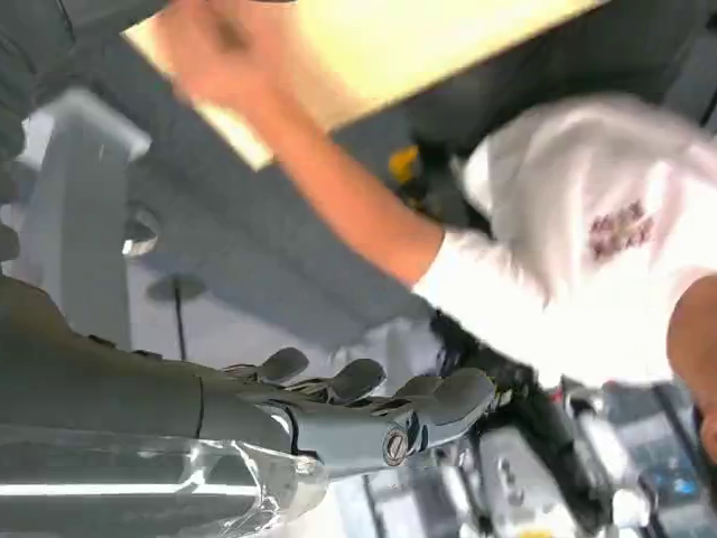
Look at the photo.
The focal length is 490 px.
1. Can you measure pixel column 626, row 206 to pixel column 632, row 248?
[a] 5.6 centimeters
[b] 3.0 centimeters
[a] 5.6 centimeters
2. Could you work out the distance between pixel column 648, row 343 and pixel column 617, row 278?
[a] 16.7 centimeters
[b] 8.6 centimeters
[b] 8.6 centimeters
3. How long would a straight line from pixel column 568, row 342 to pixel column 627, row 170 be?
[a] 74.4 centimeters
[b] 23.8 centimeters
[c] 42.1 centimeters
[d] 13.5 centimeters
[b] 23.8 centimeters
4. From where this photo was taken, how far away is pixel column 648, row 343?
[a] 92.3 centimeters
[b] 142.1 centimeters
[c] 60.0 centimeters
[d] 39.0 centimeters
[c] 60.0 centimeters
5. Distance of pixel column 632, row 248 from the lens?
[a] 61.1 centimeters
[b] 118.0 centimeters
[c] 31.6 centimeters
[a] 61.1 centimeters
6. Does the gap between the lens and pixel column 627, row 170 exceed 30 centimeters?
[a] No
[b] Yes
[b] Yes
